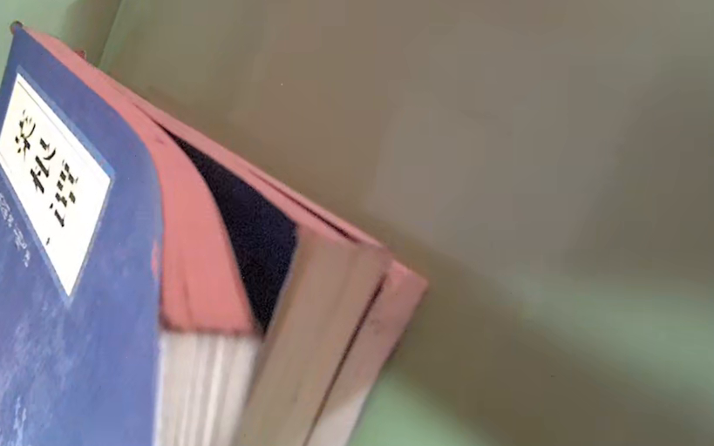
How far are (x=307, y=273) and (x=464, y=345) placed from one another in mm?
34

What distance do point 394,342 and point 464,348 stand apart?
0.013 m

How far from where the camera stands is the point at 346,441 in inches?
5.18

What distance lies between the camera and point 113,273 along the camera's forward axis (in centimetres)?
10.5

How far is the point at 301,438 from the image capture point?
122mm

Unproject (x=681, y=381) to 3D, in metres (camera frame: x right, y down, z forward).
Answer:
(0.043, 0.021, 0.102)

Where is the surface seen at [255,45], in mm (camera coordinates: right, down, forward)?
(-32, -52, 182)

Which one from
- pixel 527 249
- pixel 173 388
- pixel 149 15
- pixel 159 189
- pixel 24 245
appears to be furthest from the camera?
pixel 149 15

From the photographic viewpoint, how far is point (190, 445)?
0.078 meters

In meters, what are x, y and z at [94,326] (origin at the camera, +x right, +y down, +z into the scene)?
(-0.051, 0.019, 0.108)

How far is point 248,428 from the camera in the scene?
112 mm

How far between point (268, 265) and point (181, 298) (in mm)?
29

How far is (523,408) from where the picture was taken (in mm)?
114

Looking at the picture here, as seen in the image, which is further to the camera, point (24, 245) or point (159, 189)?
point (24, 245)

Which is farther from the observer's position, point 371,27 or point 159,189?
point 371,27

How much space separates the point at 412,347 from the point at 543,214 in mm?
34

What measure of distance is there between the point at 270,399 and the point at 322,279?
0.024 m

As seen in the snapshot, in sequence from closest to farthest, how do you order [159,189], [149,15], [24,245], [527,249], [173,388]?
1. [173,388]
2. [159,189]
3. [527,249]
4. [24,245]
5. [149,15]

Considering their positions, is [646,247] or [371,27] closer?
[646,247]

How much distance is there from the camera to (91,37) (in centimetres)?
24.8

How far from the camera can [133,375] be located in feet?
0.306

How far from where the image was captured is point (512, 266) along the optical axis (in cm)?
12.0
